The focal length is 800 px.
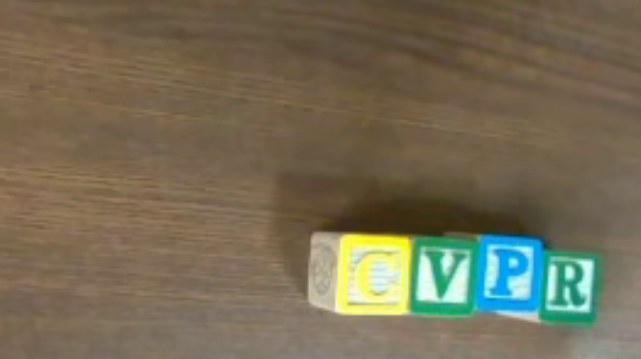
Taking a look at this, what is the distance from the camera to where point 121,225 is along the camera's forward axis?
0.970 feet

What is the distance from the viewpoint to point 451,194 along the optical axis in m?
0.350

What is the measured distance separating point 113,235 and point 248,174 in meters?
0.058

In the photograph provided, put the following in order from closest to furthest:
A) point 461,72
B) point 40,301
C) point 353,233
1. point 40,301
2. point 353,233
3. point 461,72

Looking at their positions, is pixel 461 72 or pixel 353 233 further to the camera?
pixel 461 72

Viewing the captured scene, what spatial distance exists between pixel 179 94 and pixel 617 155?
0.212 m

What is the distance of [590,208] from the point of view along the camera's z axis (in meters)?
0.379

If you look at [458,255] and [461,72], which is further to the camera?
[461,72]

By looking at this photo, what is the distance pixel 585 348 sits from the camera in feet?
1.234

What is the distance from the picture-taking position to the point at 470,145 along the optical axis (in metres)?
0.355

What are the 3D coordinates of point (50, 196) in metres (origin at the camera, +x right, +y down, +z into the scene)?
(-0.099, 0.006, 0.286)

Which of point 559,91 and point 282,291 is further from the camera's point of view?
point 559,91

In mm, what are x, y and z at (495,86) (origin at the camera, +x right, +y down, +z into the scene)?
(77, -41, 361)

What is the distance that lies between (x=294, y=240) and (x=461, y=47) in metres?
0.114

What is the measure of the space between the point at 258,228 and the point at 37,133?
9.1 centimetres

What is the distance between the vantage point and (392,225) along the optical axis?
1.110ft

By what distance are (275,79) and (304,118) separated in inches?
0.78

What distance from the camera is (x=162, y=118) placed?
11.93 inches

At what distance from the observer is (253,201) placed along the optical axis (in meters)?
0.315

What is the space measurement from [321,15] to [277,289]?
0.113 metres

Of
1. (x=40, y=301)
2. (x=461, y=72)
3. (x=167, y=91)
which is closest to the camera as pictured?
(x=40, y=301)

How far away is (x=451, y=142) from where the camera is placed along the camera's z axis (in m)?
0.351

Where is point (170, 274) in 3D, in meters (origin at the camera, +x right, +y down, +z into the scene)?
(-0.058, 0.037, 0.302)
